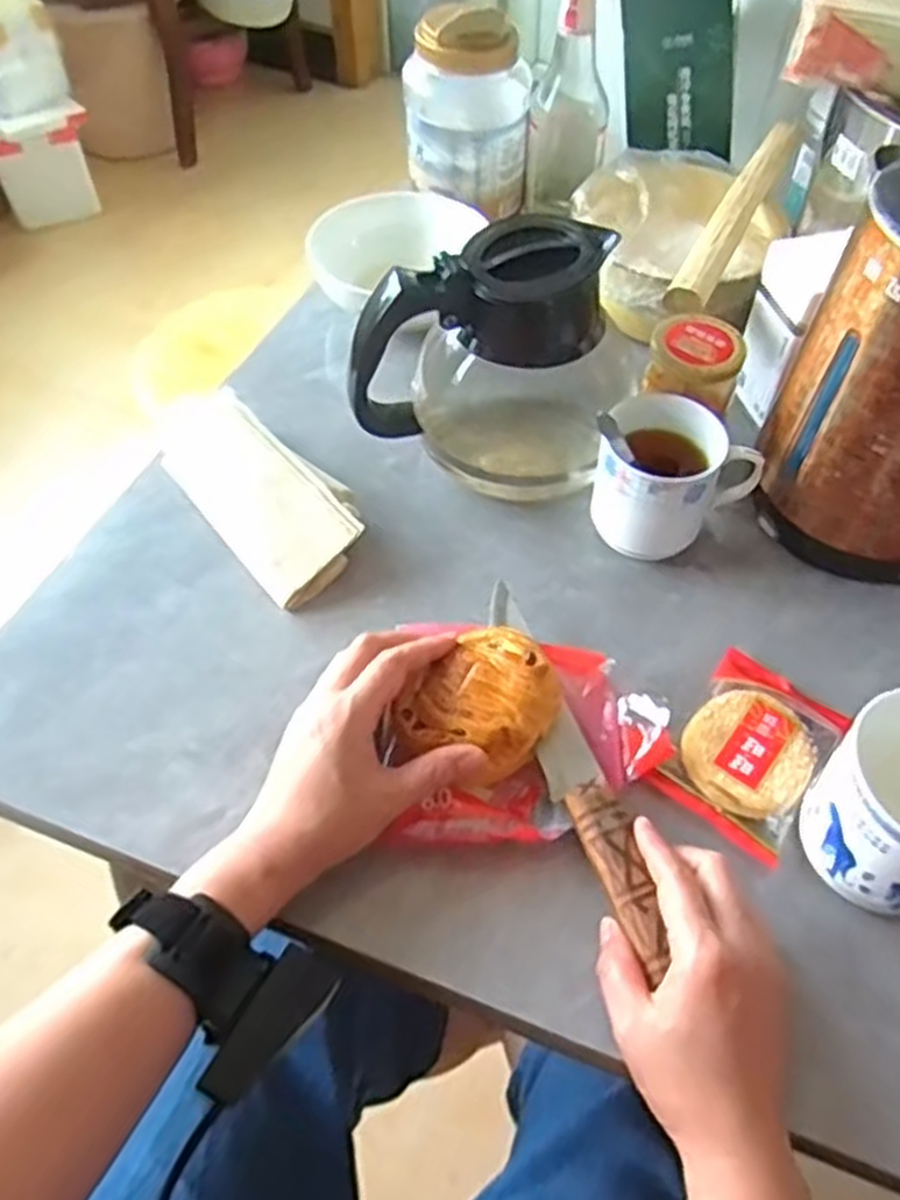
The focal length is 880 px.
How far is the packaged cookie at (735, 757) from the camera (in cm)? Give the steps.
Edge pixels: (796, 687), (709, 825)
Real size ≈ 9.6 cm
Apparent size = √((796 − 709)² + (825 − 687)²) = 163 px
Depth = focal length × real size ÷ apparent size = 880 × 9.6 ÷ 163 = 51.8 cm
